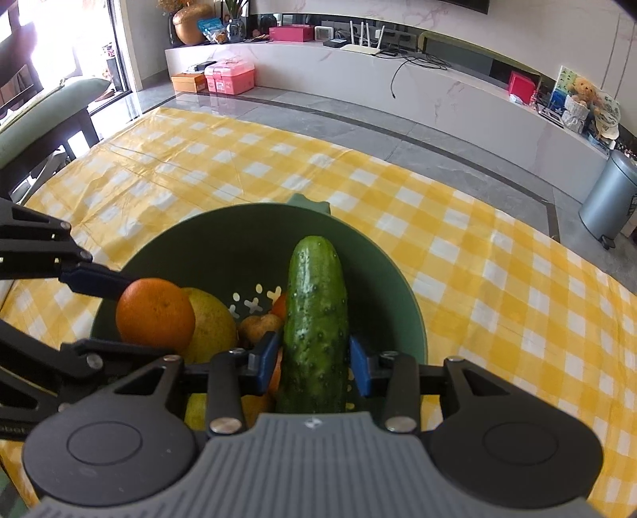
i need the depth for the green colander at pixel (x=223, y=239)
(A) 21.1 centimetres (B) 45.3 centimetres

A

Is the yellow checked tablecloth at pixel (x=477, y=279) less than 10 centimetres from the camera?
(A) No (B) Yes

A

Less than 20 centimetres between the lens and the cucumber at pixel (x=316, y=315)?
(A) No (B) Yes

B

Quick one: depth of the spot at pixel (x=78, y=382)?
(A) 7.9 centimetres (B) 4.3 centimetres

A

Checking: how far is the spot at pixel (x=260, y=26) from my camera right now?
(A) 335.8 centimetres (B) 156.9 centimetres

B

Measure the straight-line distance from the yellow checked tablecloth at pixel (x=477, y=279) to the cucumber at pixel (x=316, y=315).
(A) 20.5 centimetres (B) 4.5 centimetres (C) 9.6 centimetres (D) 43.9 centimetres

A

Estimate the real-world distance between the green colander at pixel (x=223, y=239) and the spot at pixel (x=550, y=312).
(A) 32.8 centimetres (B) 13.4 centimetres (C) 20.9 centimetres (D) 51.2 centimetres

A

